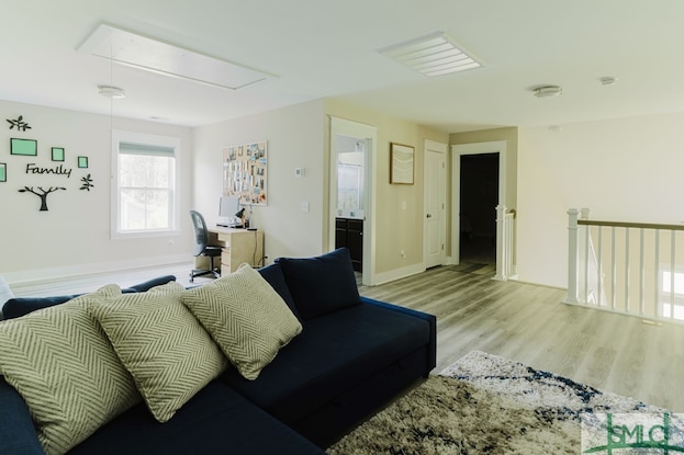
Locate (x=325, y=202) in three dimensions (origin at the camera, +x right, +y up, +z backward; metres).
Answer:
(-0.20, 0.31, -4.58)

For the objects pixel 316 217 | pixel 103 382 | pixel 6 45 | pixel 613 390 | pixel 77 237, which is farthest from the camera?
pixel 77 237

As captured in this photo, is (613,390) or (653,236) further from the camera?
(653,236)

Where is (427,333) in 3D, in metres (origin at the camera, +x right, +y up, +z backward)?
(0.55, -0.69, -2.43)

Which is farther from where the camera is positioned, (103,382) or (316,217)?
(316,217)

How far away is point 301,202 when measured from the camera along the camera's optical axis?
4816 mm

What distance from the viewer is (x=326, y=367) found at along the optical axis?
5.79 feet

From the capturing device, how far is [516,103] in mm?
4571

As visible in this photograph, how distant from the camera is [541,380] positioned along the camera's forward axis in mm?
2490

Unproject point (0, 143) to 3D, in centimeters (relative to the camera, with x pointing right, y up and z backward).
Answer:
(-445, 110, -489)

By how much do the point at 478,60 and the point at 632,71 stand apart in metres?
1.56

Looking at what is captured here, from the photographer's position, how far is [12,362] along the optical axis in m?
1.14

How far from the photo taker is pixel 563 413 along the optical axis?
212 cm

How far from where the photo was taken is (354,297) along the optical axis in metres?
2.69

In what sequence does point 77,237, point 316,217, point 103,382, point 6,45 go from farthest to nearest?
point 77,237, point 316,217, point 6,45, point 103,382

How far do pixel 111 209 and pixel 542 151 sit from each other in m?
7.09

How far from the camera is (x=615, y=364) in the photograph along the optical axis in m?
2.78

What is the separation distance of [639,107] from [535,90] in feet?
6.53

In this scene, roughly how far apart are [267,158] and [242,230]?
1.07 m

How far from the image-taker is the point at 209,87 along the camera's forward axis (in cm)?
414

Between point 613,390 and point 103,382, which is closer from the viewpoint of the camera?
point 103,382

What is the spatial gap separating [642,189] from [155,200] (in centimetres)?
789

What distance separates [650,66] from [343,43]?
2.73 metres
